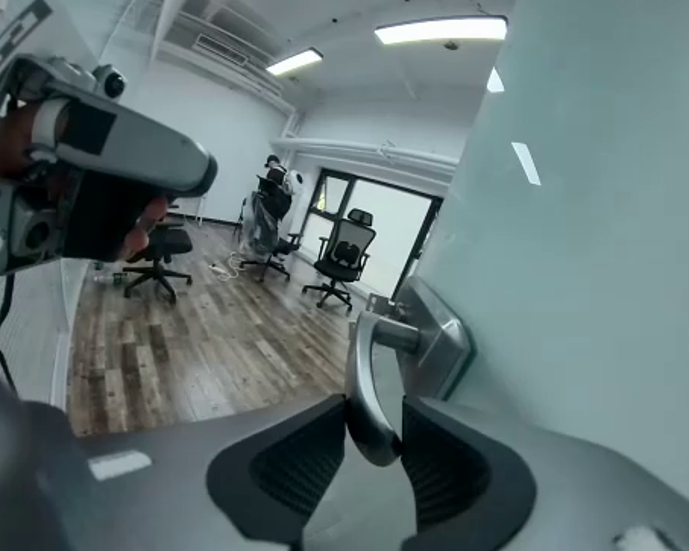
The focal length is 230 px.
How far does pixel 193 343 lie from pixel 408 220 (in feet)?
9.890

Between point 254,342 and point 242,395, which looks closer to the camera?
point 242,395

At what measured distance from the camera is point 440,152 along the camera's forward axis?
8.678 ft

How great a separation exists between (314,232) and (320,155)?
1.488m

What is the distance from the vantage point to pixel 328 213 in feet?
14.095

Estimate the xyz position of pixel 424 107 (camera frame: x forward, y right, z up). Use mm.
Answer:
(2774, 1080, 2451)

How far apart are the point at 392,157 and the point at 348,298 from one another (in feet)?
6.462

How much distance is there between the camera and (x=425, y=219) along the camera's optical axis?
10.221 feet

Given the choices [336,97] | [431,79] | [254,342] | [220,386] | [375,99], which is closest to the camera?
[220,386]

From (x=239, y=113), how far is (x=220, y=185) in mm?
1475

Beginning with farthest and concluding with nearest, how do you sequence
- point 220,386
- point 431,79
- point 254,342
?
point 431,79 → point 254,342 → point 220,386

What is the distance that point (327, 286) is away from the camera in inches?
115.36

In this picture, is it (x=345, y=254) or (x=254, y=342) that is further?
(x=345, y=254)

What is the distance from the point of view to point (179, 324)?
5.063ft

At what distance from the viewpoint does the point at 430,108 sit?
2.719m

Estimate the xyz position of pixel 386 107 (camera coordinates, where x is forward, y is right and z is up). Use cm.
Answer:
(317.3, 59.8, 269.7)

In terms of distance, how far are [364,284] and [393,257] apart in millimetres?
675

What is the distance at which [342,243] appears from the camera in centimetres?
298.0

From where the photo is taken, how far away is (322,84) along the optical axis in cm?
371.4

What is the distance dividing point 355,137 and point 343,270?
237.8 centimetres

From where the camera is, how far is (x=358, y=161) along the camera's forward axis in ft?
11.871

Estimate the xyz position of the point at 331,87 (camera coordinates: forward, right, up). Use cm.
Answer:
(373.5, -33.4, 358.7)

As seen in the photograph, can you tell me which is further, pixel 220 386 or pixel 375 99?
pixel 375 99
